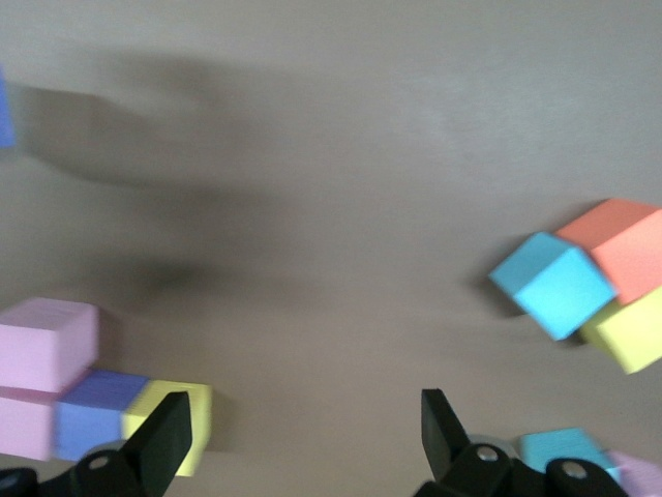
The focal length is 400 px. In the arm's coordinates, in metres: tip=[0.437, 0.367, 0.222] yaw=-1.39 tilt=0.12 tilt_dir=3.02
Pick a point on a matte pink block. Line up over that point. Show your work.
Matte pink block: at (26, 409)
Spot straight below the gripper: (327, 259)
Error right in the picture: about -0.263 m
Error up in the picture: about -0.116 m
Picture right, in the arm's axes = (cos(yaw), sin(yaw)) = (cos(-1.39), sin(-1.39)) = (0.180, -0.984)
Picture up, in the arm's axes = (-sin(yaw), cos(yaw)) = (0.984, 0.180)
Move = error right * picture right + error up * picture up = -0.263 * (0.180, -0.984) + (-0.116) * (0.984, 0.180) = (-0.161, 0.238) m
Target = tip + move = (0.437, 0.367) + (-0.161, 0.238) = (0.276, 0.605) m
Length of the move = sqrt((-0.161)^2 + 0.238^2) = 0.287 m
Already lined up (within 0.02 m)? 0.287 >= 0.02, so no
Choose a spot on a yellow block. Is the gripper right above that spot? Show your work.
Yellow block: at (626, 331)
Spot straight below the gripper: (327, 259)
Error right in the picture: about 0.257 m
Error up in the picture: about -0.053 m
Picture right, in the arm's axes = (cos(yaw), sin(yaw)) = (cos(-1.39), sin(-1.39)) = (0.180, -0.984)
Picture up, in the arm's axes = (-sin(yaw), cos(yaw)) = (0.984, 0.180)
Move = error right * picture right + error up * picture up = 0.257 * (0.180, -0.984) + (-0.053) * (0.984, 0.180) = (-0.006, -0.262) m
Target = tip + move = (0.437, 0.367) + (-0.006, -0.262) = (0.431, 0.105) m
Length of the move = sqrt((-0.006)^2 + (-0.262)^2) = 0.262 m
Lined up (within 0.02 m)? 0.262 >= 0.02, so no
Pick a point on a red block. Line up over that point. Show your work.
Red block: at (619, 232)
Spot straight below the gripper: (327, 259)
Error right in the picture: about 0.237 m
Error up in the picture: about 0.034 m
Picture right, in the arm's axes = (cos(yaw), sin(yaw)) = (cos(-1.39), sin(-1.39)) = (0.180, -0.984)
Picture up, in the arm's axes = (-sin(yaw), cos(yaw)) = (0.984, 0.180)
Move = error right * picture right + error up * picture up = 0.237 * (0.180, -0.984) + 0.034 * (0.984, 0.180) = (0.076, -0.227) m
Target = tip + move = (0.437, 0.367) + (0.076, -0.227) = (0.513, 0.140) m
Length of the move = sqrt(0.076^2 + (-0.227)^2) = 0.239 m
Already lined up (within 0.02 m)? 0.239 >= 0.02, so no
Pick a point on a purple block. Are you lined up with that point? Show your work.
Purple block: at (642, 475)
Spot straight below the gripper: (327, 259)
Error right in the picture: about 0.321 m
Error up in the picture: about -0.227 m
Picture right, in the arm's axes = (cos(yaw), sin(yaw)) = (cos(-1.39), sin(-1.39)) = (0.180, -0.984)
Picture up, in the arm's axes = (-sin(yaw), cos(yaw)) = (0.984, 0.180)
Move = error right * picture right + error up * picture up = 0.321 * (0.180, -0.984) + (-0.227) * (0.984, 0.180) = (-0.166, -0.357) m
Target = tip + move = (0.437, 0.367) + (-0.166, -0.357) = (0.271, 0.010) m
Length of the move = sqrt((-0.166)^2 + (-0.357)^2) = 0.394 m
Lined up (within 0.02 m)? 0.394 >= 0.02, so no
